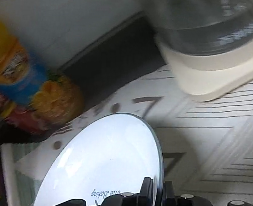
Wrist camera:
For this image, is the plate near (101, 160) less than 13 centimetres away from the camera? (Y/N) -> N
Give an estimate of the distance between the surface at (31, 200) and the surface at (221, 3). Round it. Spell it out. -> thirty-eight centimetres
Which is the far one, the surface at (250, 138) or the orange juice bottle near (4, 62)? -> the orange juice bottle near (4, 62)
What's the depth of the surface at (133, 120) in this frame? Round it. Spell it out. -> nineteen centimetres
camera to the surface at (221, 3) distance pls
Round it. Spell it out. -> eighteen centimetres
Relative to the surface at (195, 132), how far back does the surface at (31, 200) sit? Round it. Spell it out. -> nine centimetres
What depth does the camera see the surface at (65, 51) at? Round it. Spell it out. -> forty centimetres
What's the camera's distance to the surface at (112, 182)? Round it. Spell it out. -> nineteen centimetres
